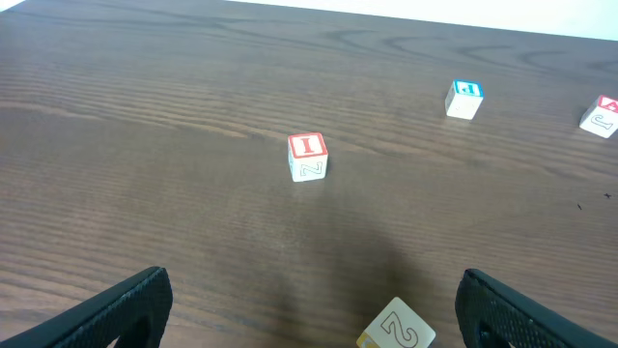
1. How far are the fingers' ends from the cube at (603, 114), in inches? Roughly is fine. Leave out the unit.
16
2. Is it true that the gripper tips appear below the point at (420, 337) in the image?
no
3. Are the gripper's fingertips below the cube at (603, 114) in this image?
yes
